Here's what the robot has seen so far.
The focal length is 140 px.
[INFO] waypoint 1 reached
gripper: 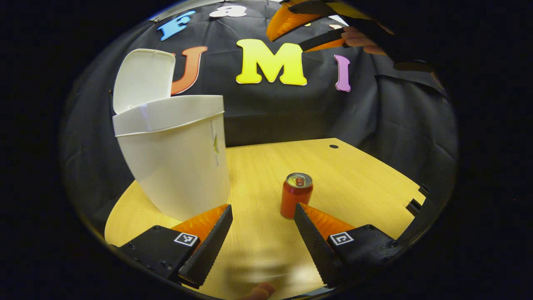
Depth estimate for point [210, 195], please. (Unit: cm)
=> about 23.3 cm
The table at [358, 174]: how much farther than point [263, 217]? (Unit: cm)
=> about 14.9 cm
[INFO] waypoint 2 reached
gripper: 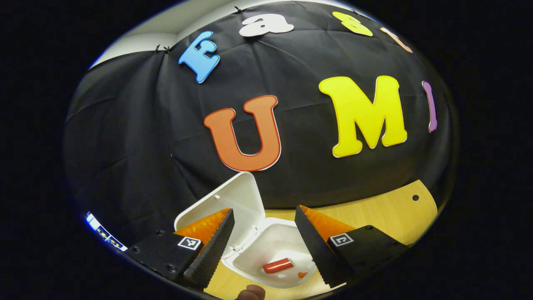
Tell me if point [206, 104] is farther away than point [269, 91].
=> yes
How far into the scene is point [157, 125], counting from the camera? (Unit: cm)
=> about 51.4 cm
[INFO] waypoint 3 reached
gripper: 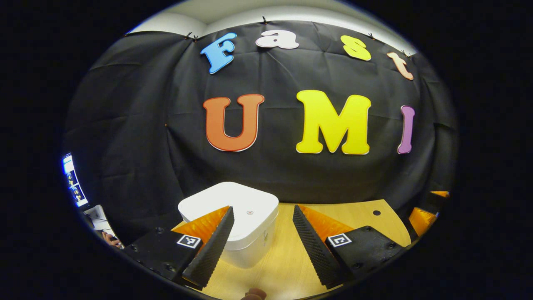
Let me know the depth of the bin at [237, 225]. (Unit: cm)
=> about 20.4 cm
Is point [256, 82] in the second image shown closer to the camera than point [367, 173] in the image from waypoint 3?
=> yes
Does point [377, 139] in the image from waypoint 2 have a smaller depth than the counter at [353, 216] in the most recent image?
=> yes
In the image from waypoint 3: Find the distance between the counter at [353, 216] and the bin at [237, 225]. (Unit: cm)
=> about 60.4 cm
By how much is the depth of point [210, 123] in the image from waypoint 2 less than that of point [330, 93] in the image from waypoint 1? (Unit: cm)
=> 11.1 cm
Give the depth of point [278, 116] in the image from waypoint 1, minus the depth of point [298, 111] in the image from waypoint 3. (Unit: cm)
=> 10.5 cm
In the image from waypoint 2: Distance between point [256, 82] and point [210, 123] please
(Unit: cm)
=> about 25.3 cm
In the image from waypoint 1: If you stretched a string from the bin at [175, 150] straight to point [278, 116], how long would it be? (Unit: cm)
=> about 52.6 cm
